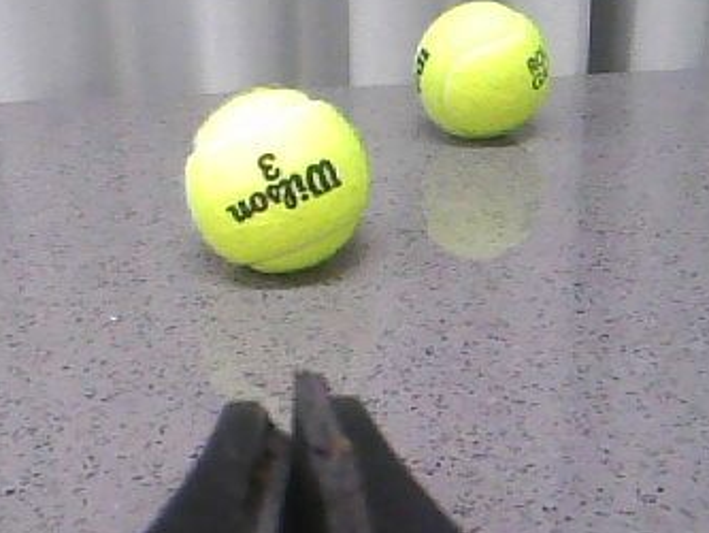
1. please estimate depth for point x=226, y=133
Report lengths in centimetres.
The camera is 36.9 cm from point x=226, y=133.
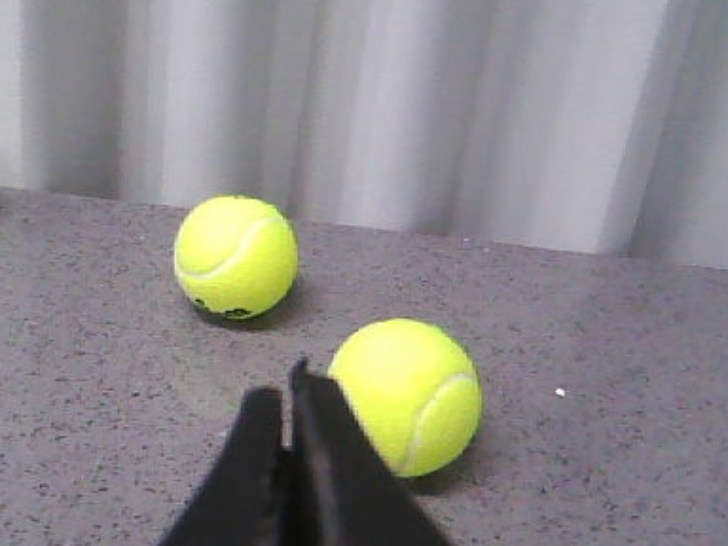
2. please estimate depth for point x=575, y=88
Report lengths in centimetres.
The camera is 62.9 cm from point x=575, y=88.
